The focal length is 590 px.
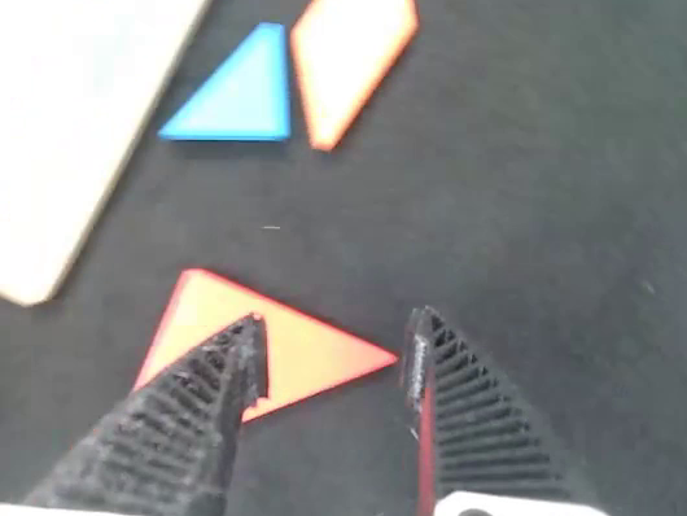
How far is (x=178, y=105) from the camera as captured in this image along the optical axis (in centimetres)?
17.6

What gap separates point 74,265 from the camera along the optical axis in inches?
6.79

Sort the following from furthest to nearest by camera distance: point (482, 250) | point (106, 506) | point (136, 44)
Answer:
point (482, 250)
point (136, 44)
point (106, 506)

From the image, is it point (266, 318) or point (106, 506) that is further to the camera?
point (266, 318)

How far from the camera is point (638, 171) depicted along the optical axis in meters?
0.205

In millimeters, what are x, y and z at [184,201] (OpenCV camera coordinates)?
(-49, -17, 178)

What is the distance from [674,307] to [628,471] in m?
0.058

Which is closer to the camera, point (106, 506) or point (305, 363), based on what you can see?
point (106, 506)

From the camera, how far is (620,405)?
0.205m

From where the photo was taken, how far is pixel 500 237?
0.645ft

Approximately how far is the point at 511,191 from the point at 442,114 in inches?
1.34

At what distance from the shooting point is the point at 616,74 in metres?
0.203

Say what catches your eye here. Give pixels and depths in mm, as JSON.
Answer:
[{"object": "red triangle", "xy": [294, 346], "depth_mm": 178}]

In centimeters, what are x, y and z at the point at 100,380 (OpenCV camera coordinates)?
(-7.3, 3.7, 17.5)

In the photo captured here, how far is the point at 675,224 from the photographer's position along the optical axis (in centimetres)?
20.8

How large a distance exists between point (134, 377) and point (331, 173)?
0.087 metres

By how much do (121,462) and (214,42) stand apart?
13.3 cm

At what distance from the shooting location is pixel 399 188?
190 mm
